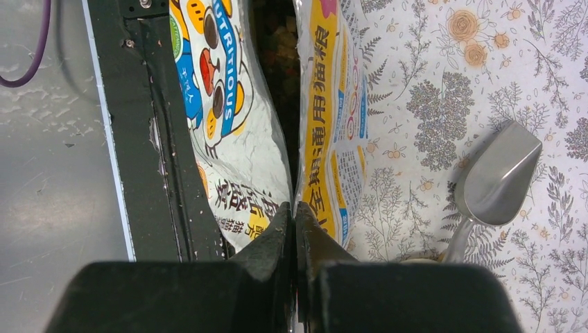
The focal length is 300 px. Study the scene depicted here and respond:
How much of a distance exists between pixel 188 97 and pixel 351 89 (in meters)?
0.14

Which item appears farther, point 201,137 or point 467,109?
point 467,109

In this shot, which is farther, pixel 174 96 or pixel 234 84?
pixel 174 96

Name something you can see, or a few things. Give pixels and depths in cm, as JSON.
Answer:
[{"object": "metal scoop", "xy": [496, 177], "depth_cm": 39.3}]

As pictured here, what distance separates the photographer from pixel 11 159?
0.39 meters

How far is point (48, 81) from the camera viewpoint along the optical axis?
1.257ft

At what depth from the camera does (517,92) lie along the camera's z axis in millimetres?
397

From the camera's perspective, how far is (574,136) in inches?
15.85

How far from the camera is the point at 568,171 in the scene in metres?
0.41

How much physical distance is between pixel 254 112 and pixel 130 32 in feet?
1.06

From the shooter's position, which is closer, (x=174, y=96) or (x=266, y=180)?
(x=266, y=180)

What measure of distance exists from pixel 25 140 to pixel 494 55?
0.63 metres

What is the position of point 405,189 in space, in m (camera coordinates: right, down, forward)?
(0.146, 0.027, 0.405)

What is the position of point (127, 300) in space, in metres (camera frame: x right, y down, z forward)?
(-0.018, 0.014, 0.031)

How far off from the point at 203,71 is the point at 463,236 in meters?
0.35

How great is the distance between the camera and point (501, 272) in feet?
1.36

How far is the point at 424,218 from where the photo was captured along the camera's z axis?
1.339 ft

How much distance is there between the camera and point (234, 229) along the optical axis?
21.5 cm
